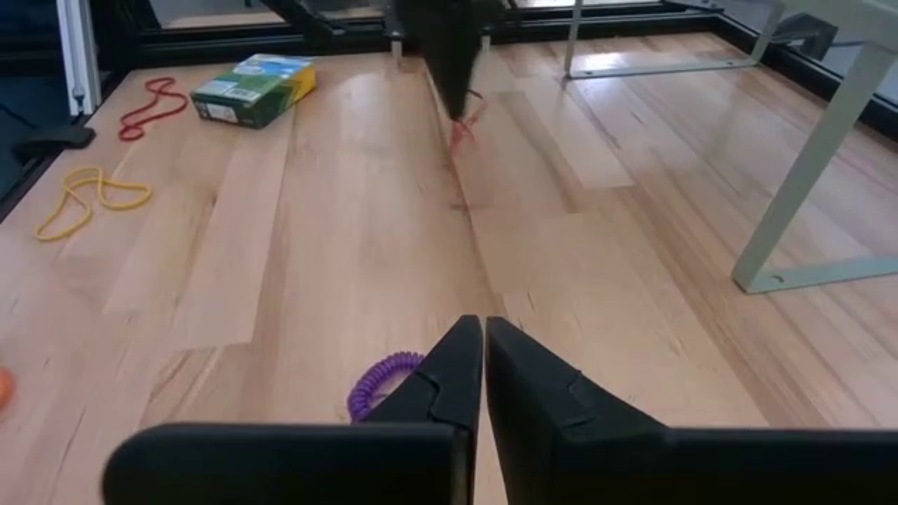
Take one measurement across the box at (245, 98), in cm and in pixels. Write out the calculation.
Real span ≈ 11.5 cm
Edge pixels: (210, 119), (310, 61)
Span in the image = √((310 - 210)² + (119 - 61)²) = 116 px
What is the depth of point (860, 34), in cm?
18.8
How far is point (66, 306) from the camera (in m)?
0.268
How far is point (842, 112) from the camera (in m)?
0.201
